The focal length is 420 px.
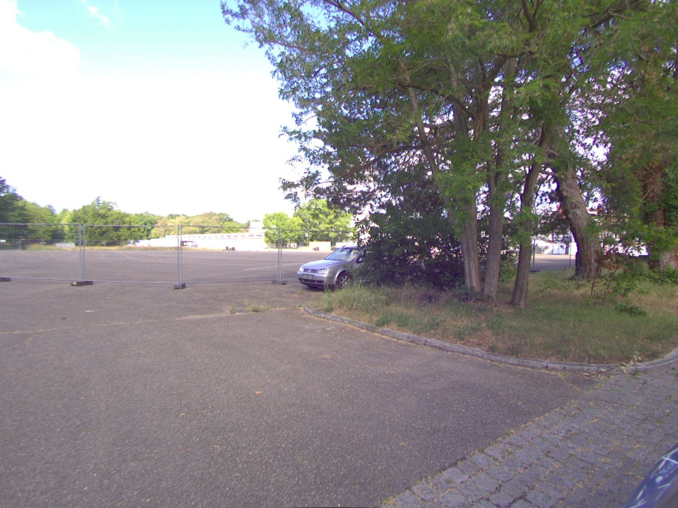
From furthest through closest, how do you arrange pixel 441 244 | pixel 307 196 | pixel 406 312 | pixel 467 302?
1. pixel 307 196
2. pixel 441 244
3. pixel 467 302
4. pixel 406 312

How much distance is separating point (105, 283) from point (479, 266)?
12232 millimetres

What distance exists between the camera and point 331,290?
1133 cm

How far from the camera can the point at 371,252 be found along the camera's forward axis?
11.1 m

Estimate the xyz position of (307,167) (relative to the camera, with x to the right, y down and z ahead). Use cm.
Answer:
(-81, -216, 1094)

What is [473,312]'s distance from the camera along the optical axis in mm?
7854

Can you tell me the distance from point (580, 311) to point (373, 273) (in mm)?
4825

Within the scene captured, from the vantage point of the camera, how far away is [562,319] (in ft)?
24.8

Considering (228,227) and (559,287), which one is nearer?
(559,287)

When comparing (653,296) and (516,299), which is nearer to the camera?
(516,299)

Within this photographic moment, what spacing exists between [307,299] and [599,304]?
6.83 meters

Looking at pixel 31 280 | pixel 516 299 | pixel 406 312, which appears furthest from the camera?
pixel 31 280

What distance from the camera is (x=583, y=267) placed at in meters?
15.6

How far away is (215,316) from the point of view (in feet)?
28.4

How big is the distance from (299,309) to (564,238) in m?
17.3

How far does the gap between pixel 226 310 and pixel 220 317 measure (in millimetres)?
1076

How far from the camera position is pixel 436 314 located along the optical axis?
805cm

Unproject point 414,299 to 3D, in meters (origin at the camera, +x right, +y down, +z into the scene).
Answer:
(1.66, 0.97, 9.30)

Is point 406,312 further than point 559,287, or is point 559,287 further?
point 559,287

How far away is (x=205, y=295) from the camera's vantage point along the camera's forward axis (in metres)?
11.8

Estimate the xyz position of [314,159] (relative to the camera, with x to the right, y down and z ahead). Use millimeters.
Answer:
(-576, -2142, 9858)

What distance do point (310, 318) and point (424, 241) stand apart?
11.2 ft

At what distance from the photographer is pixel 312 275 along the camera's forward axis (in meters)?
12.9
